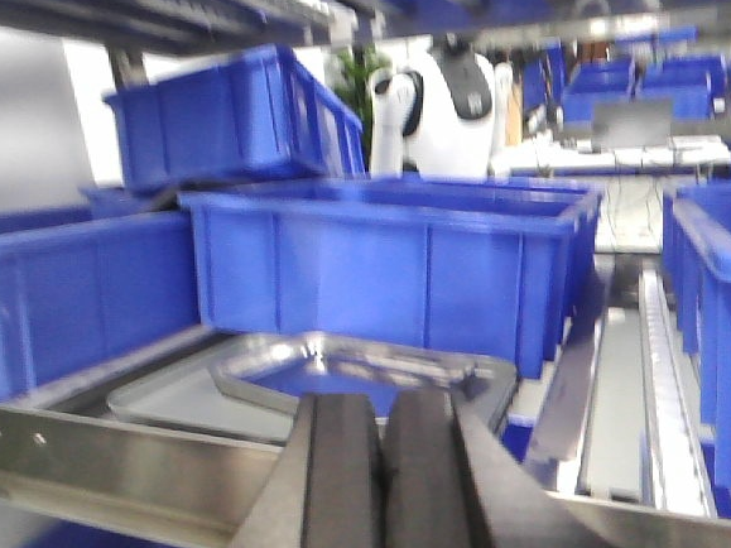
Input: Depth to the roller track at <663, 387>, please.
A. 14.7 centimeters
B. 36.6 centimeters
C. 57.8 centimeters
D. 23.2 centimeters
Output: C
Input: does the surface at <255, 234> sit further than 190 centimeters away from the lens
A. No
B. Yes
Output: A
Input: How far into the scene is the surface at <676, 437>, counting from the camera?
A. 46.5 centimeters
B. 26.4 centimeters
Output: A
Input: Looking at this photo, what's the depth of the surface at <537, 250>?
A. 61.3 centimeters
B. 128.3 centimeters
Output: A
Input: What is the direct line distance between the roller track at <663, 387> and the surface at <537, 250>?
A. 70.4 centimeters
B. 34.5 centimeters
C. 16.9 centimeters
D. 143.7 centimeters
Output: C
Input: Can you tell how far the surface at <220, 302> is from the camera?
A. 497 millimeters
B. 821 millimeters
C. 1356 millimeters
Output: B
